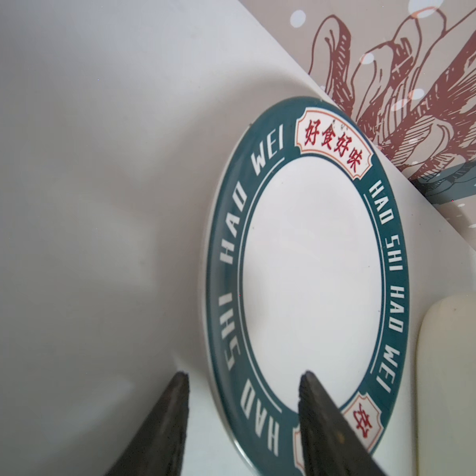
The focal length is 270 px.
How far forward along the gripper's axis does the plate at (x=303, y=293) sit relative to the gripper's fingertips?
2.1 in.

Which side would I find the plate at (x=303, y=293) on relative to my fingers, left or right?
Right.

